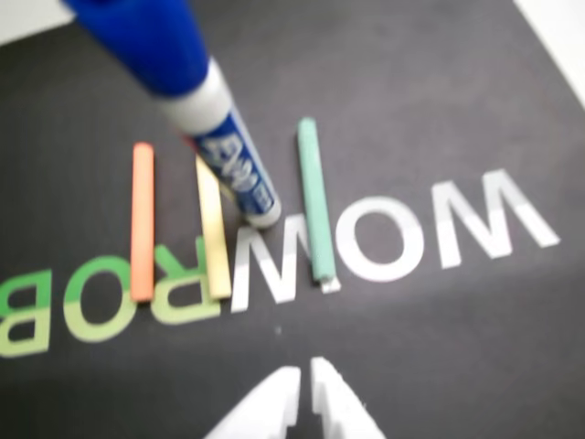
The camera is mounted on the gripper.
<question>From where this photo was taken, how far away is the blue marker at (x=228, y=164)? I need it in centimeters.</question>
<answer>9.3 cm</answer>
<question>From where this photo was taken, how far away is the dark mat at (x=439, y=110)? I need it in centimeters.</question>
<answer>16.1 cm</answer>
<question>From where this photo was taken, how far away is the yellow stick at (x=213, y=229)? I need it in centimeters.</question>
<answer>14.7 cm</answer>
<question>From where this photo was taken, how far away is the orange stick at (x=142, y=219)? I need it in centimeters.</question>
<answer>15.2 cm</answer>
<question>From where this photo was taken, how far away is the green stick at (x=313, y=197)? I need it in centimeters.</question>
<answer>14.5 cm</answer>
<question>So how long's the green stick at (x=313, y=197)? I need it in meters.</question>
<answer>0.085 m</answer>
